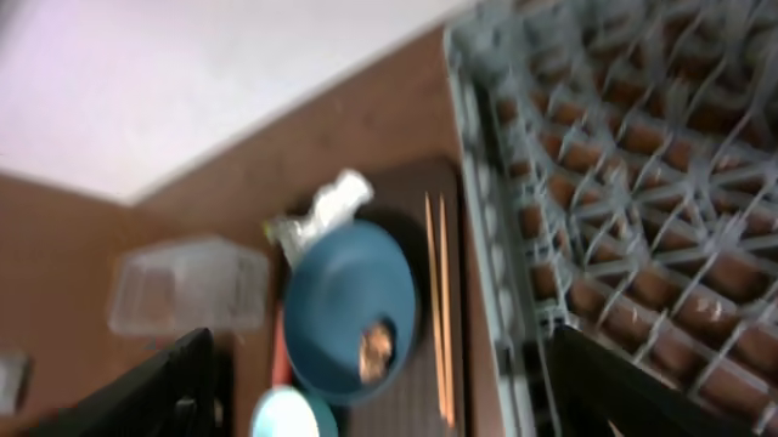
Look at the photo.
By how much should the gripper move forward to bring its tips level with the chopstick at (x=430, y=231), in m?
about 0.349 meters
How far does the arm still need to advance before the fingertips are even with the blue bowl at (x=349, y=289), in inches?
about 14.2 inches
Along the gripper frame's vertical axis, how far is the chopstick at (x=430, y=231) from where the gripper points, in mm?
down: 140 millimeters
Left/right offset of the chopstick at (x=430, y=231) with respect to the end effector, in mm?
right: 52 millimeters
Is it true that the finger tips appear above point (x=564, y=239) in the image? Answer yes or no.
no
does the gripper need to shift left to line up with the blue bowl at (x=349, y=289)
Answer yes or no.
yes
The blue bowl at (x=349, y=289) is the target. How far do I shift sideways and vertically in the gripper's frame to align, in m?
left: 0.050 meters, then down: 0.232 meters
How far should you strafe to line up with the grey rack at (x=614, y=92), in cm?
right: 22.0 centimeters
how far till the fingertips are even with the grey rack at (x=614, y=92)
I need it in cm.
about 32.6 centimeters
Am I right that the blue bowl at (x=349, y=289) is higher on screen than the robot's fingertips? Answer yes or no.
yes
